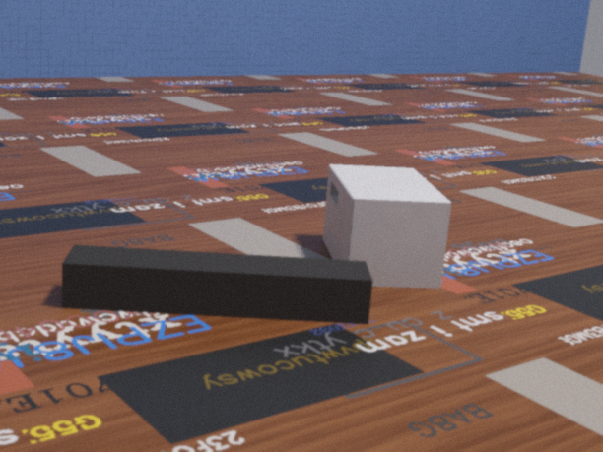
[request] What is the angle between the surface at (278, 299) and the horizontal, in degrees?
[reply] 90
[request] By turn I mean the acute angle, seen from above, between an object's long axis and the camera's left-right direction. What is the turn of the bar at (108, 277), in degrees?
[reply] 3
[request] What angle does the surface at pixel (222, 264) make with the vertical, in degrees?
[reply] 90
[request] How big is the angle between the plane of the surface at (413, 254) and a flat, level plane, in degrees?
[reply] 90
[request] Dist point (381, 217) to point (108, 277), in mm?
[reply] 121
